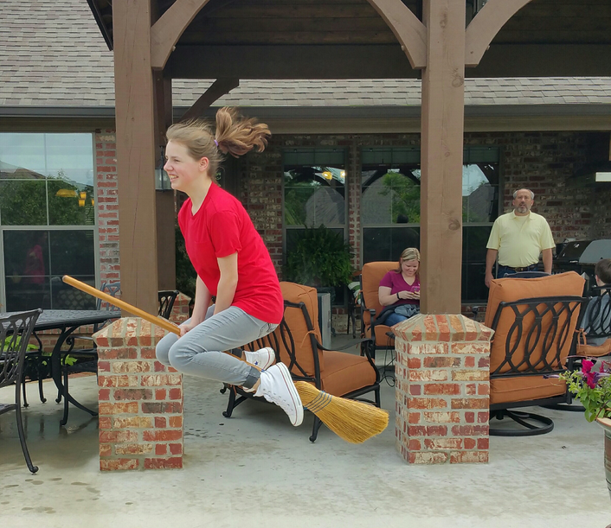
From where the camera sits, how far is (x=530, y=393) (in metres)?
4.06

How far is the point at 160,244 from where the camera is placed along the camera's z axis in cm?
624

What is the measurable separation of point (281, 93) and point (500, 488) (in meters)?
5.81

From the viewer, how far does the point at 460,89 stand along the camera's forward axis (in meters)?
3.65

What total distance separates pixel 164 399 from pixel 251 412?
1340mm

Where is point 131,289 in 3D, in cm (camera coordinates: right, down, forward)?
(-107, 15, 364)

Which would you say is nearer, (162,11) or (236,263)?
(236,263)

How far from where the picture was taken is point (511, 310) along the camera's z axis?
153 inches

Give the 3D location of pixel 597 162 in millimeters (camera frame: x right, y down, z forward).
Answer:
(3997, -1398, 8094)

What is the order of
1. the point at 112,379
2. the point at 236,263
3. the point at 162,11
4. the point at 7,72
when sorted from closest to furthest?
the point at 236,263 → the point at 112,379 → the point at 162,11 → the point at 7,72

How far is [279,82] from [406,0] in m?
3.04

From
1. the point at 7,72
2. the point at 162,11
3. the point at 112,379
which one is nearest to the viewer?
the point at 112,379

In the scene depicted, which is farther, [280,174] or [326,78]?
[280,174]

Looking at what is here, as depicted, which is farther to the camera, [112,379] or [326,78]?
[326,78]

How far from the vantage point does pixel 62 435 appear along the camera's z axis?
4312 mm

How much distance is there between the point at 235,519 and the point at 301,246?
548 cm

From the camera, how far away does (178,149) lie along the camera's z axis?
2.48m

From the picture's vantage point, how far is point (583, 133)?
860cm

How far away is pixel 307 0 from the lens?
5.37m

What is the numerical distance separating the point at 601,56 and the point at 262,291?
200 inches

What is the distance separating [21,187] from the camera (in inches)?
295

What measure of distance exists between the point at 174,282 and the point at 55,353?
5.71ft

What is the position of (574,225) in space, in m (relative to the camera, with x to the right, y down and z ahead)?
(3.96, -0.56, 8.72)
